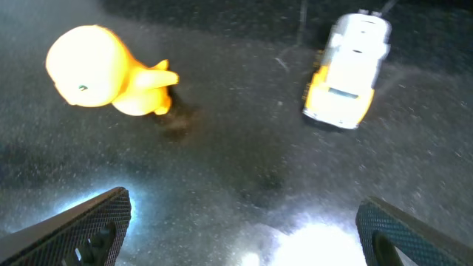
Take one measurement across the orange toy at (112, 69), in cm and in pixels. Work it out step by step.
Real size ~ 6.3 cm
Endpoints: (106, 105), (118, 36)
Size in pixels = sqrt((118 - 106)**2 + (105 - 36)**2) = 70 px
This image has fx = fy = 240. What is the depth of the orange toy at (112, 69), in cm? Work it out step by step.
Depth = focal length * real size / size in pixels = 240 * 6.3 / 70 = 21.6 cm
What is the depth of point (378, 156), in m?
0.266
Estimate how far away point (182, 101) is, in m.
0.316
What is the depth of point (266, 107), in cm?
29.7
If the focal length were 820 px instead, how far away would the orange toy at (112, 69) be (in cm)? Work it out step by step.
Depth = focal length * real size / size in pixels = 820 * 6.3 / 70 = 73.8 cm
